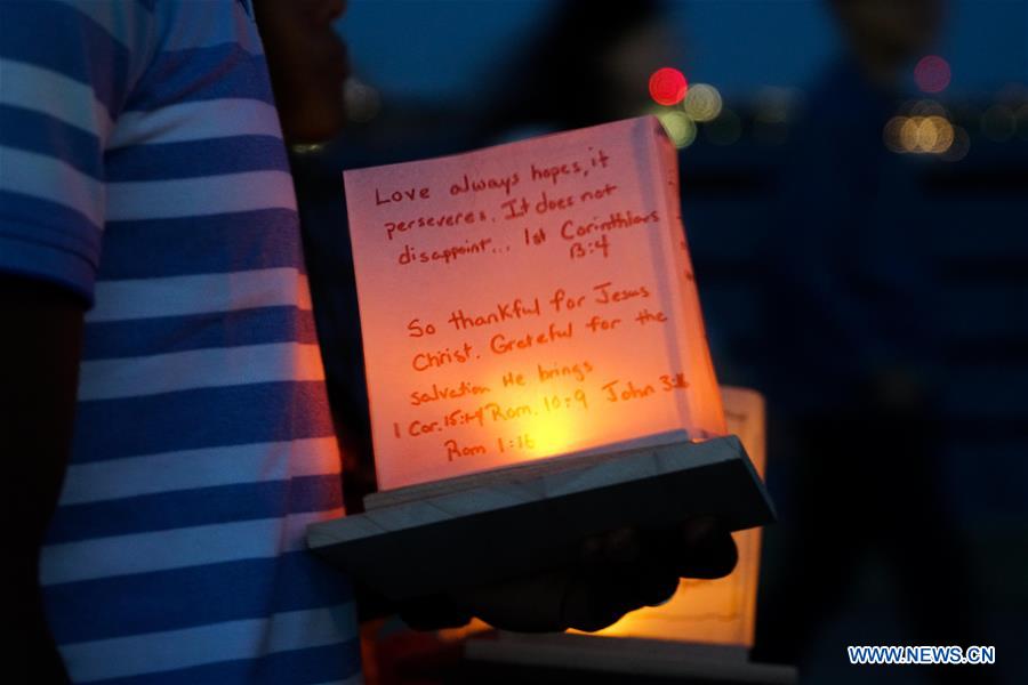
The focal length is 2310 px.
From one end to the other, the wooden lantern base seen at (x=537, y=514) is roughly 7.3 inches.
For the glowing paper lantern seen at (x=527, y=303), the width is 5.4 inches.
